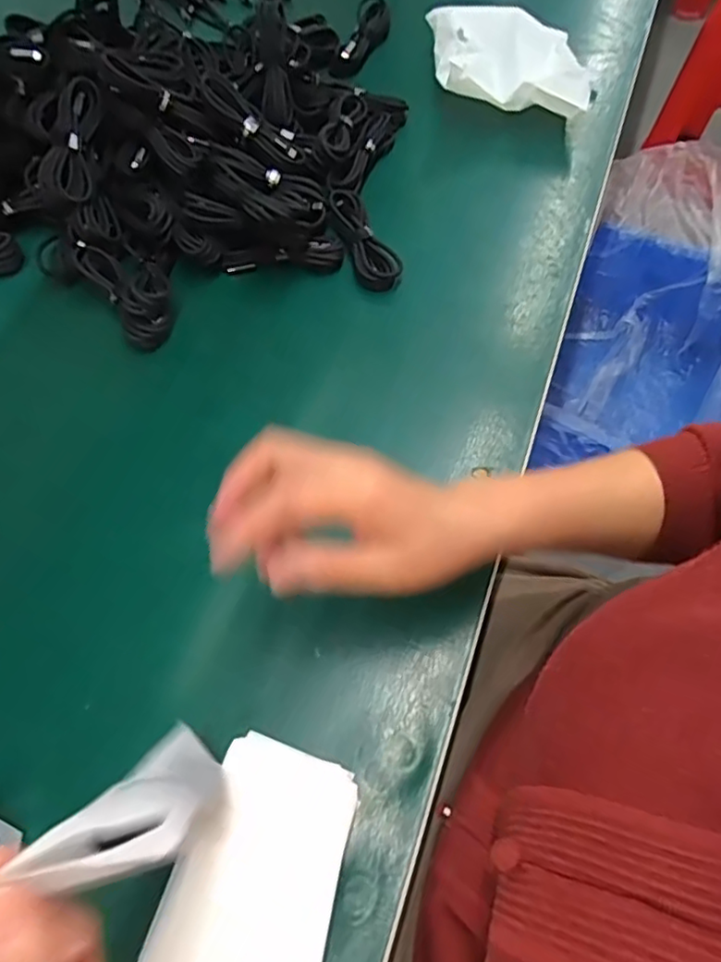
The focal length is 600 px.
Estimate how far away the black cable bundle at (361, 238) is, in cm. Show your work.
Edge pixels: (343, 190), (386, 292)
Actual size ~ 10.0 cm
Apparent size = sqrt((386 - 343)**2 + (292 - 190)**2) = 111 px
Depth = focal length * actual size / apparent size = 600 * 10.0 / 111 = 54.1 cm
